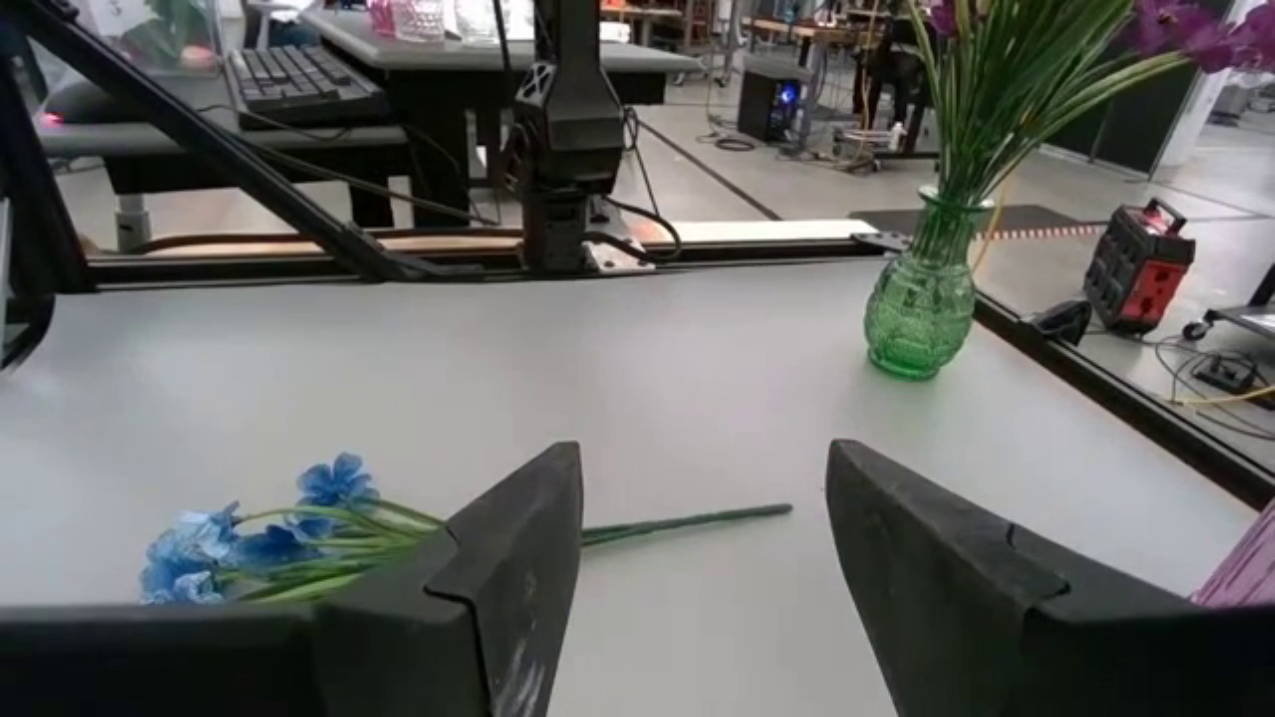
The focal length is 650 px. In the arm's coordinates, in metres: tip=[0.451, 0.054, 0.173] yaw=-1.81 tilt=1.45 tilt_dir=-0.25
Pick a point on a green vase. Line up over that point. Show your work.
Green vase: pixel (917, 301)
Going straight down, the gripper lands: below the image
Error right in the image: about 0.186 m
Error up in the image: about 0.335 m
Image right, in the arm's axes = (cos(yaw), sin(yaw)) = (cos(-1.81), sin(-1.81)) = (-0.237, -0.972)
Image up, in the arm's axes = (-sin(yaw), cos(yaw)) = (0.972, -0.237)
Move = error right * image right + error up * image up = 0.186 * (-0.237, -0.972) + 0.335 * (0.972, -0.237) = (0.282, -0.260) m
Goal = tip + move = (0.451, 0.054) + (0.282, -0.260) = (0.733, -0.206) m
Length of the move = sqrt(0.282^2 + (-0.260)^2) = 0.384 m
Lined up before moving (within 0.02 m)? 0.384 >= 0.02, so no
